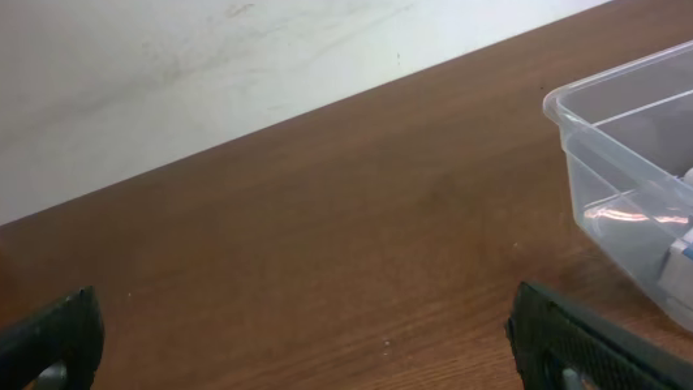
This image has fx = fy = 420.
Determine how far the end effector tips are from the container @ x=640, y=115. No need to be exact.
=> 29 cm
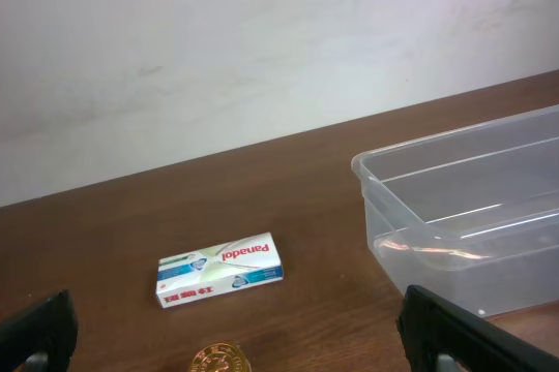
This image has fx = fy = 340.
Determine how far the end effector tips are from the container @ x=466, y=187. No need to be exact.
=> 33 cm
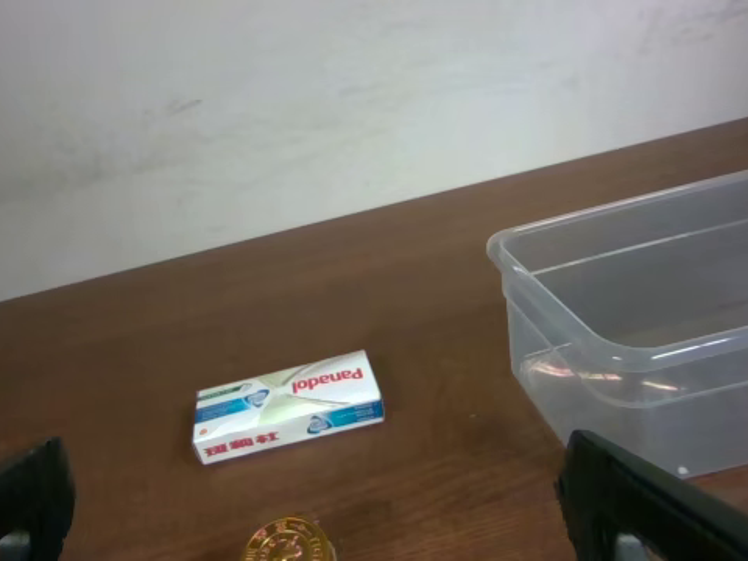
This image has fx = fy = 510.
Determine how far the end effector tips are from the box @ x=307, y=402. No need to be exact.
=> 24 cm
